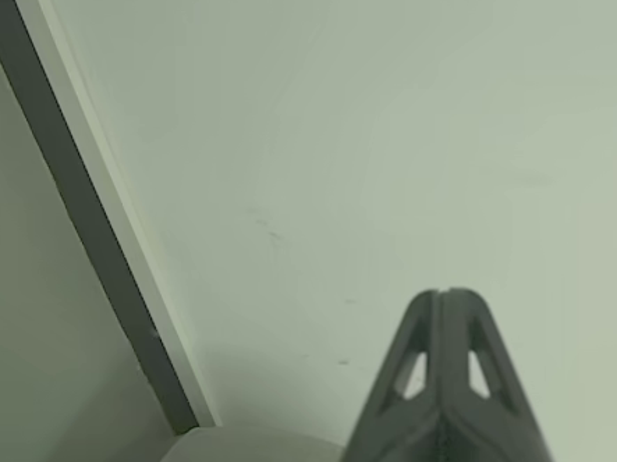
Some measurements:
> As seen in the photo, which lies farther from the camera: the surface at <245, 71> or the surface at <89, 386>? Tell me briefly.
The surface at <89, 386>, I'd say.
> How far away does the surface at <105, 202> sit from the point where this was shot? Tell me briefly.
Somewhere near 28.3 inches.
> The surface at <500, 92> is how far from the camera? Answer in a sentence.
I'd estimate 22.9 inches.
